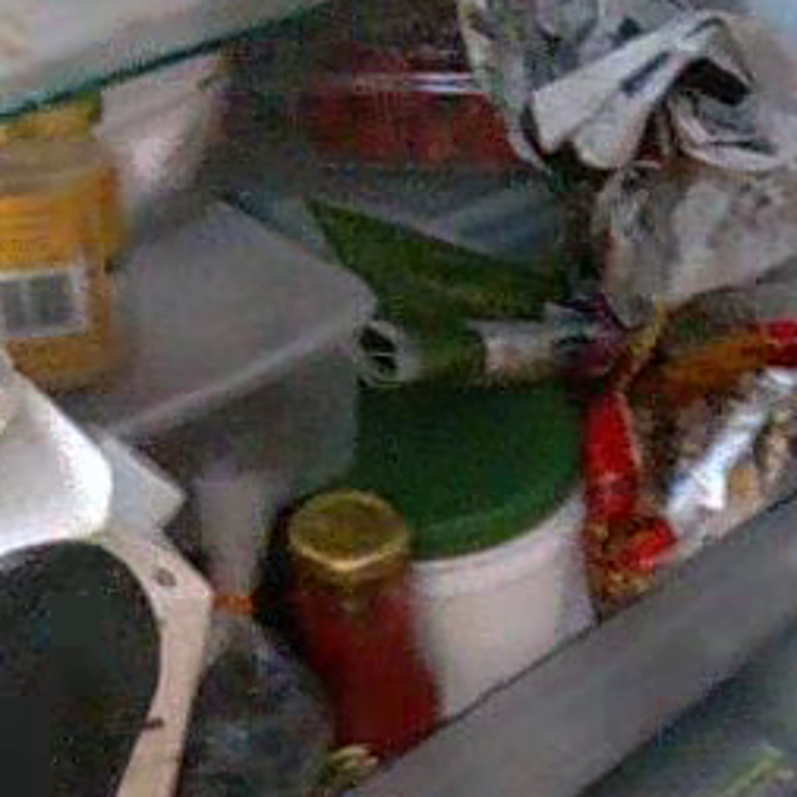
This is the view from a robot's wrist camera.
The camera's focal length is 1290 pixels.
- How far back from the lens is the bottle located at 344,537?
- The camera is 16.1 inches from the bottle located at 344,537.
- Find the true width of the bottle located at 344,537.
- Best guess: 1.5 inches.
